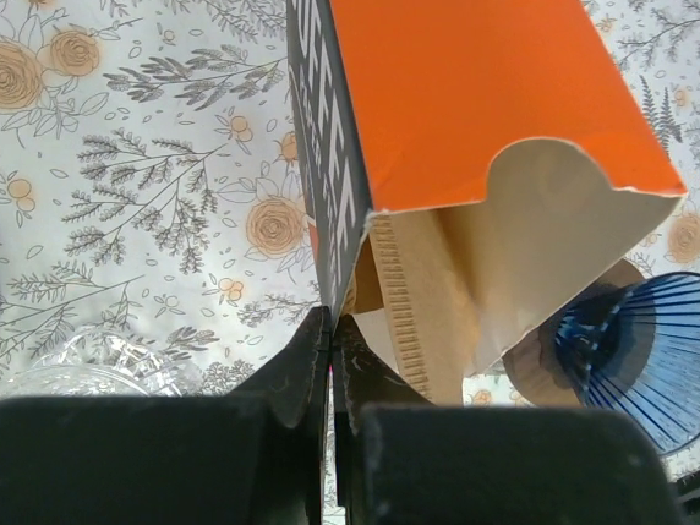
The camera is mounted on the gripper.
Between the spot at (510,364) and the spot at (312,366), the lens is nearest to the spot at (312,366).
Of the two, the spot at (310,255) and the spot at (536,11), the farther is the spot at (310,255).
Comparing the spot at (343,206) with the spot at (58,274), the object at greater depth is the spot at (58,274).
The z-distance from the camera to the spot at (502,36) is 8.6 centimeters.
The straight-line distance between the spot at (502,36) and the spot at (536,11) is 1.1 centimeters.
